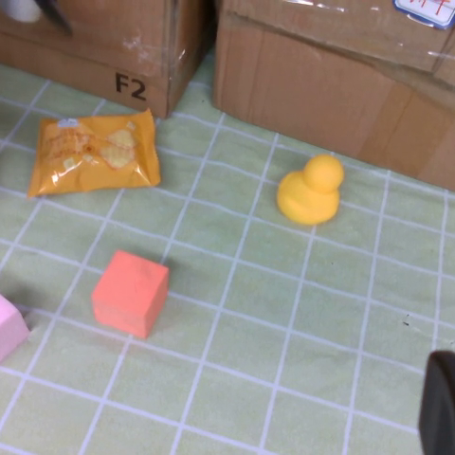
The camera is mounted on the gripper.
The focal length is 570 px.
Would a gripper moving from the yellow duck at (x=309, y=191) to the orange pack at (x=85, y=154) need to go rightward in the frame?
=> No.
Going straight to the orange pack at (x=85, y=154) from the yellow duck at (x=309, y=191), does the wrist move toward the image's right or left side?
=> Left.
